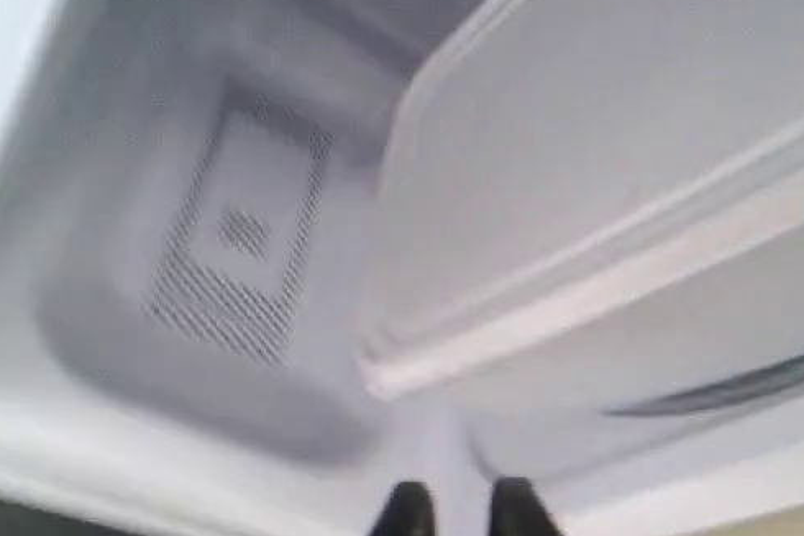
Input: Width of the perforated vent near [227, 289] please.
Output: 54 mm
